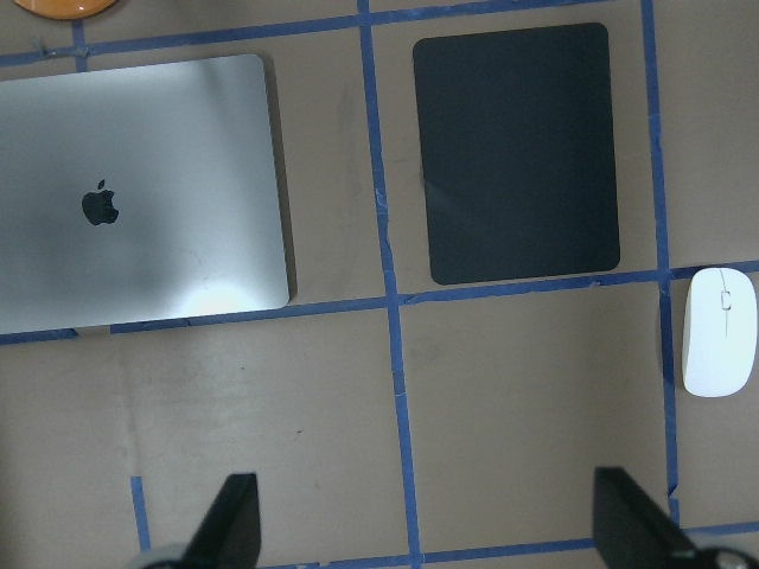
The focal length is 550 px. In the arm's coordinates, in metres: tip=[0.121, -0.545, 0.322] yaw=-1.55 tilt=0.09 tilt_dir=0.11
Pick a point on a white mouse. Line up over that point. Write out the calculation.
White mouse: pixel (719, 328)
Going straight down, the gripper lands at: (400, 340)
Gap right in the picture ≈ 0.270 m
Gap up in the picture ≈ 0.005 m
Picture right, in the arm's axes = (cos(yaw), sin(yaw)) = (cos(-1.55), sin(-1.55)) = (0.021, -1.000)
Picture up, in the arm's axes = (-sin(yaw), cos(yaw)) = (1.000, 0.021)
Move = gap right × picture right + gap up × picture up = 0.270 × (0.021, -1.000) + 0.005 × (1.000, 0.021) = (0.011, -0.270) m
New position = tip + move = (0.121, -0.545) + (0.011, -0.270) = (0.132, -0.815) m
Length of the move = √(0.011² + (-0.270)²) = 0.270 m
Already lined up (within 0.02 m)? 0.270 ≥ 0.02, so no
